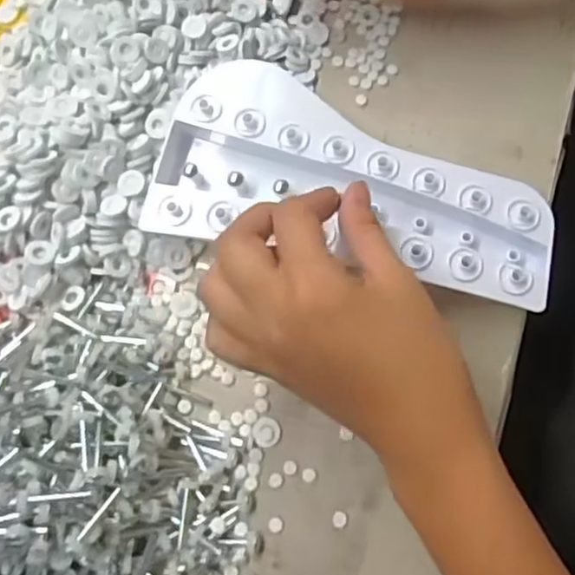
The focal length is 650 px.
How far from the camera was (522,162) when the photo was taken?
0.386 m

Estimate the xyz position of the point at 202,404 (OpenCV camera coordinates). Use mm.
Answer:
(-47, 64, 389)

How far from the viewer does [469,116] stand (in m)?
0.395

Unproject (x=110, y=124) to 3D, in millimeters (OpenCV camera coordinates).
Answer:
(-103, -97, 381)

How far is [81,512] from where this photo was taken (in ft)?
1.151

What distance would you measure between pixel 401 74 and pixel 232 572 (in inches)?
12.06

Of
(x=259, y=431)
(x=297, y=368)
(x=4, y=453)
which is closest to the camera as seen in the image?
(x=297, y=368)

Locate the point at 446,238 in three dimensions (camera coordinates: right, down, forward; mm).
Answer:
(91, -28, 365)

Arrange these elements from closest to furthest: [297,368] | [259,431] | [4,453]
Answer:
[297,368]
[4,453]
[259,431]

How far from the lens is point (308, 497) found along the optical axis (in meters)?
0.375

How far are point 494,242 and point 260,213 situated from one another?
0.146m

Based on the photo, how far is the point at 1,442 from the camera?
0.346 metres

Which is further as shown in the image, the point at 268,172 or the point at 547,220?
the point at 268,172

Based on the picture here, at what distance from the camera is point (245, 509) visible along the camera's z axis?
377mm

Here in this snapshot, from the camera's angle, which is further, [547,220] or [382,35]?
[382,35]

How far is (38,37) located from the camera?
0.403 meters

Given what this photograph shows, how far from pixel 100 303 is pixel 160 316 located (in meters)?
0.036

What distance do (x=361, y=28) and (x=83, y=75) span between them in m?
0.180

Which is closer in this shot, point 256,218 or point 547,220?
point 256,218

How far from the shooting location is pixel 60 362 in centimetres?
36.4

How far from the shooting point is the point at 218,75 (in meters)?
0.387

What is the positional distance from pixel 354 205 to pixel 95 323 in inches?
6.57

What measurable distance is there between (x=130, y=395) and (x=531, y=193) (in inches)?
9.75
